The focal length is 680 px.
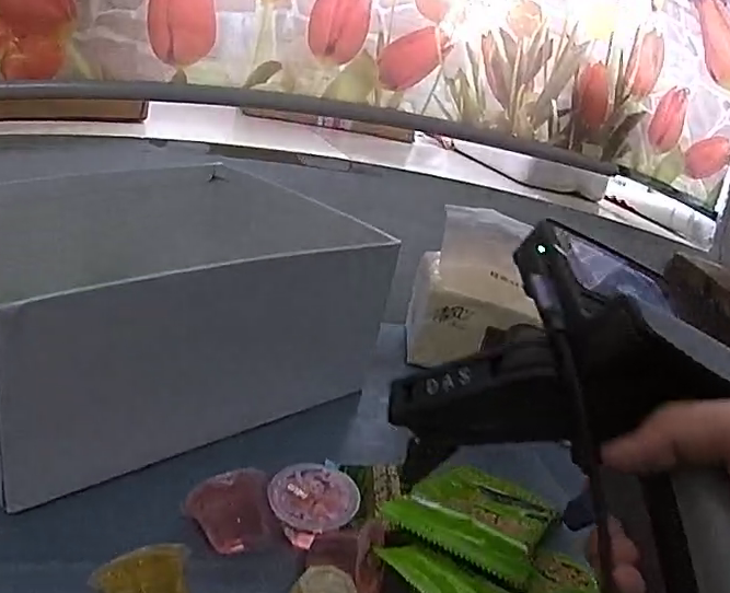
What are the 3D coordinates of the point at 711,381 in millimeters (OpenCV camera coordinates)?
(133, 23, 231)

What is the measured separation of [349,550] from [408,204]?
46.5cm

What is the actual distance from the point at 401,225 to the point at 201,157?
220 millimetres

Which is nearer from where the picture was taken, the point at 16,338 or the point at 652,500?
the point at 652,500

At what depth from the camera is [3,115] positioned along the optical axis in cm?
58.5

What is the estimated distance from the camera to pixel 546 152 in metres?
0.76

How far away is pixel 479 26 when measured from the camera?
66.3cm

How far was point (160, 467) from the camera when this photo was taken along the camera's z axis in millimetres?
369

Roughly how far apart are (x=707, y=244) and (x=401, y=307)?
0.49 meters

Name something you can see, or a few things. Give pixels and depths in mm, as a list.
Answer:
- white box (157,327): 332 mm

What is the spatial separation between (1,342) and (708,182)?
90.5 cm

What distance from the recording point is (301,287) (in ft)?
1.34

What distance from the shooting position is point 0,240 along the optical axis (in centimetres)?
44.2

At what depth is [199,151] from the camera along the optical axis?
2.048ft

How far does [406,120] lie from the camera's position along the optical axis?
2.222 ft

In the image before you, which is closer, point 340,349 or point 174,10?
point 340,349

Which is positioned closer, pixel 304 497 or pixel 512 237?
pixel 304 497

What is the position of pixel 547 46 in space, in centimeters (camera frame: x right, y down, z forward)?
(21.2, -28.6, 70.4)
